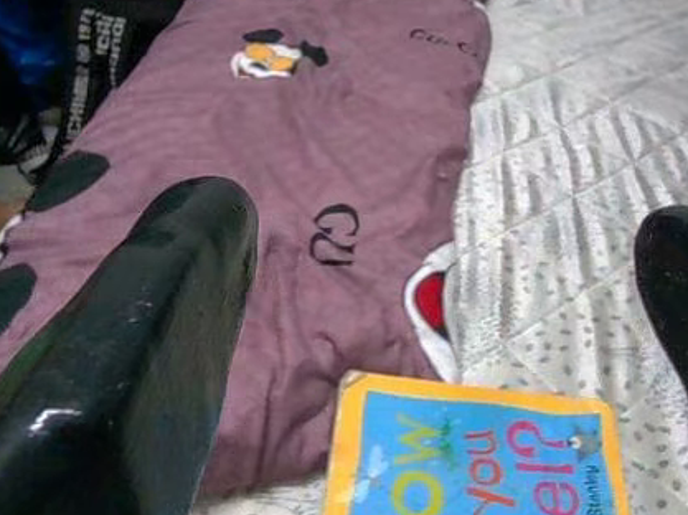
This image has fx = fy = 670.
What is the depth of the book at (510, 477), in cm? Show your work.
True size ≈ 18.2 cm
Endpoints: (329, 477), (622, 477)
Size in pixels = 622 − 329 = 293 px
Depth = focal length × true size ÷ size in pixels = 670 × 18.2 ÷ 293 = 41.6 cm
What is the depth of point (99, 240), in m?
0.549
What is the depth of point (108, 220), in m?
0.569
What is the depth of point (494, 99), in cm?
79.1
